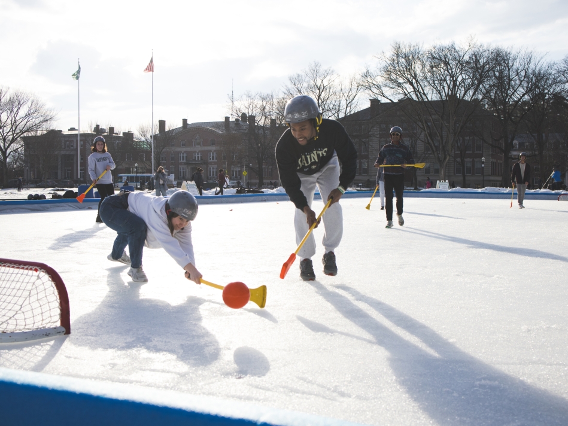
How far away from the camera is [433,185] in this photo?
5190 cm

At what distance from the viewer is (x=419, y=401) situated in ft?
5.24

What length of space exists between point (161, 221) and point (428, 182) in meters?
38.7

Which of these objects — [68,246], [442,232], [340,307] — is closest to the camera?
[340,307]

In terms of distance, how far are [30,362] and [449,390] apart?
1669 mm

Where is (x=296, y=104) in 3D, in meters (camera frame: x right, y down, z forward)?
(0.10, -0.83, 3.57)

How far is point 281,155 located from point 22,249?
3.24 m

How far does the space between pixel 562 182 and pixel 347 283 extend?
3110 cm

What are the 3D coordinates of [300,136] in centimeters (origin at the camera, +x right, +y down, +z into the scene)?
(13, -61, 369)

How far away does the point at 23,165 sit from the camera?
225ft

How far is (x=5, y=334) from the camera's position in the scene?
2169mm

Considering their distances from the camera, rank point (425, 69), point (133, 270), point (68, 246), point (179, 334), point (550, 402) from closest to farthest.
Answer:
point (550, 402), point (179, 334), point (133, 270), point (68, 246), point (425, 69)

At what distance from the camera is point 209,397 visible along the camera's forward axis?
1.24 meters

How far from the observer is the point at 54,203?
1295 cm

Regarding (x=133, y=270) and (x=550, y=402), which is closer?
(x=550, y=402)

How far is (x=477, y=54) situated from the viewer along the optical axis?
115ft

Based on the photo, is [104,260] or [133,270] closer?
[133,270]

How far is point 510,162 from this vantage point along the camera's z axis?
61.8 m

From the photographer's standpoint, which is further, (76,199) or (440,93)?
(440,93)

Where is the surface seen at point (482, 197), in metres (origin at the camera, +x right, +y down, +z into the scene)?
(9.24, -0.74, 22.00)

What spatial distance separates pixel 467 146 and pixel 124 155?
163ft

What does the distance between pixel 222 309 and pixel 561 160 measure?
51.8 meters

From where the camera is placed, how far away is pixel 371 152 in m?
61.6
